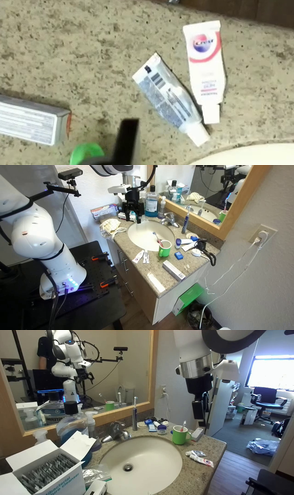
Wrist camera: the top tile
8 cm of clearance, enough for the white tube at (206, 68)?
yep

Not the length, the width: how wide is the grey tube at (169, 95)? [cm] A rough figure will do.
approx. 4 cm

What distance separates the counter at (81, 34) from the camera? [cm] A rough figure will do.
approx. 42 cm

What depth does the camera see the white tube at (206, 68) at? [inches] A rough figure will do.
approx. 15 in

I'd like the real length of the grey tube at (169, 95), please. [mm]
approx. 100 mm

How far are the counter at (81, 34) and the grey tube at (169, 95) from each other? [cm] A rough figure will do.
approx. 12 cm

